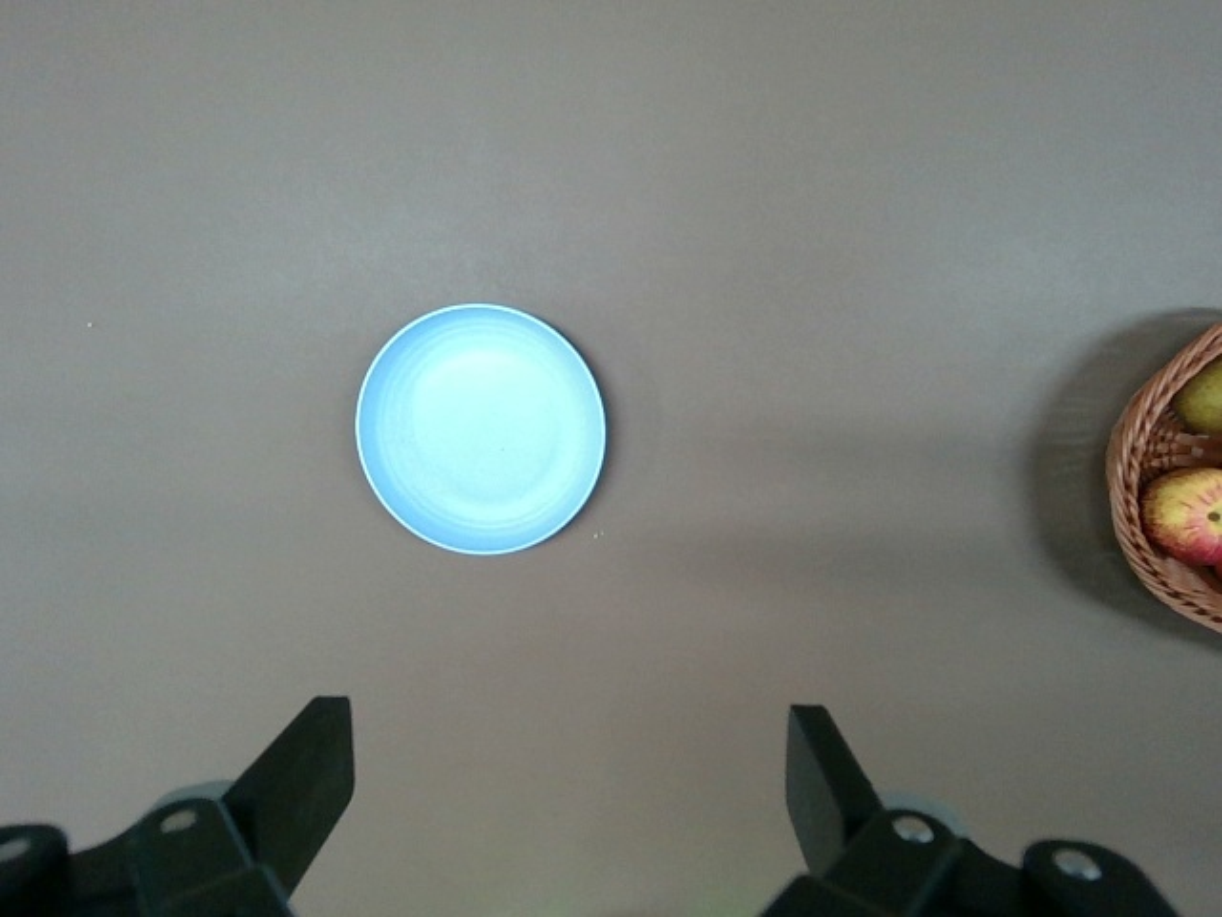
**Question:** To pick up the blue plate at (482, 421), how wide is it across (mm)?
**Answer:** 199

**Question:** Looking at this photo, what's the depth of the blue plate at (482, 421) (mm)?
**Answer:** 601

